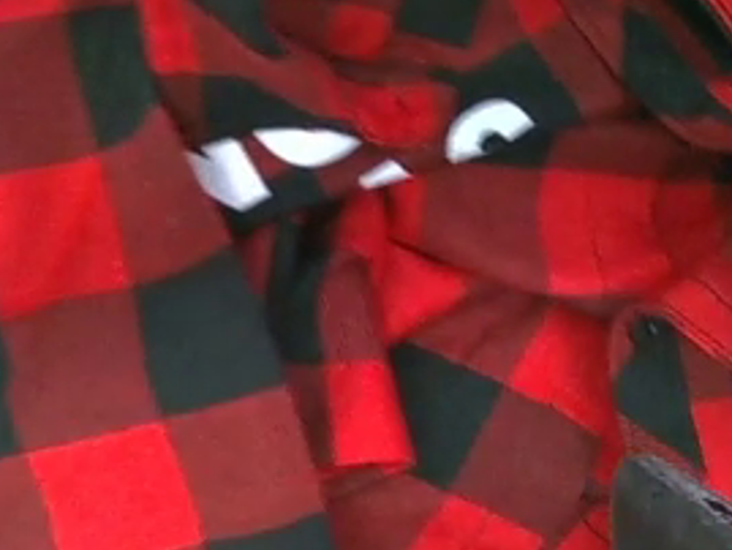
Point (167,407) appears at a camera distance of 285 mm.
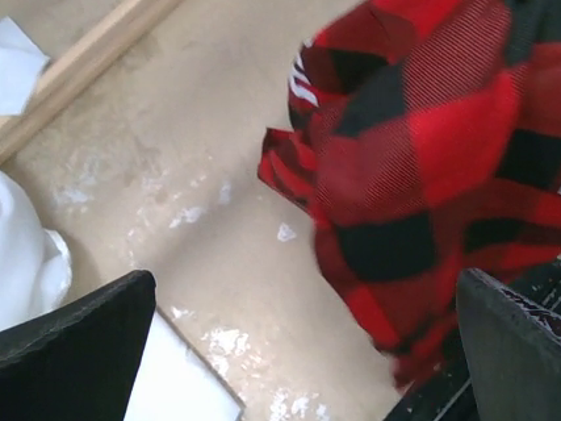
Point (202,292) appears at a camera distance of 487 mm.
